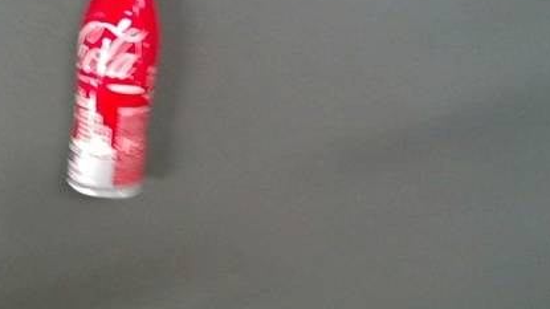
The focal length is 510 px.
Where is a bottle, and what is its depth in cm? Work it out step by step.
Position in the image: (118, 37)
Edge pixels: (78, 47), (156, 54)
Apparent span = sqrt((156 - 78)^2 + (54 - 47)^2) = 78 px
Real span: about 4.9 cm
Depth = focal length * real span / apparent span = 510 * 4.9 / 78 = 32.0 cm
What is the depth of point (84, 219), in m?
0.41
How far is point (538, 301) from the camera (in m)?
0.47
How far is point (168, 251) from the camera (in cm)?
42.1
